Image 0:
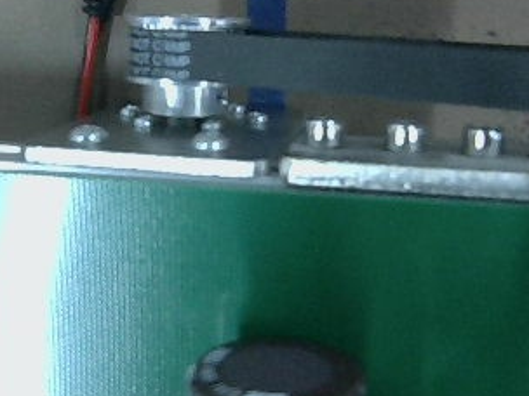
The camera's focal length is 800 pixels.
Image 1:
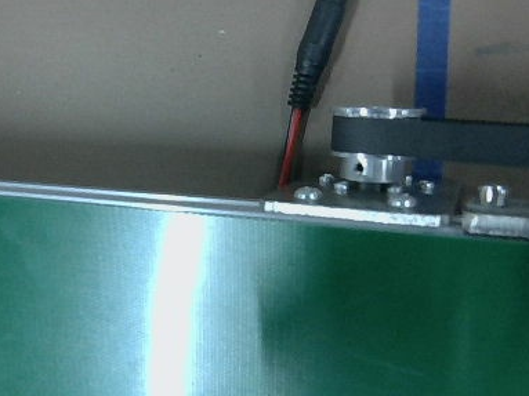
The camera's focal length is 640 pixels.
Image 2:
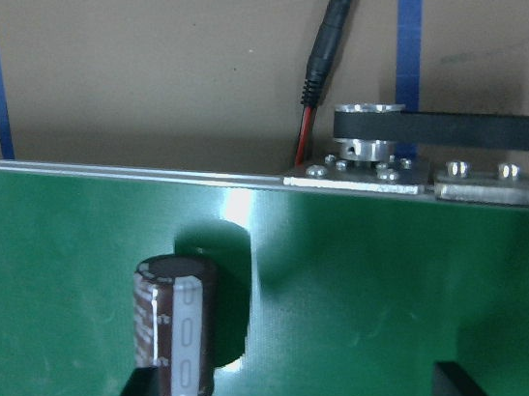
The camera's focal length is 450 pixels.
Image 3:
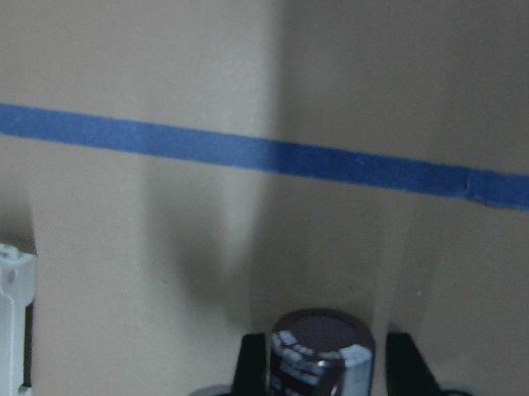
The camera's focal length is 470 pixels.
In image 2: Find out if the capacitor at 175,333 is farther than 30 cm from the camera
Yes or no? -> No.
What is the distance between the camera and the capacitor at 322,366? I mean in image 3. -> About 13.4 cm.
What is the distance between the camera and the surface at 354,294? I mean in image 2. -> About 15.8 cm.
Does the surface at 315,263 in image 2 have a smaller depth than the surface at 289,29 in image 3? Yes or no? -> No.
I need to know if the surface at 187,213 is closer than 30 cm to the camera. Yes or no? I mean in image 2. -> Yes.
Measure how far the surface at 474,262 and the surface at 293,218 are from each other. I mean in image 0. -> About 3.3 cm.
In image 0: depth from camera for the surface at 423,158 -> About 14.4 cm.
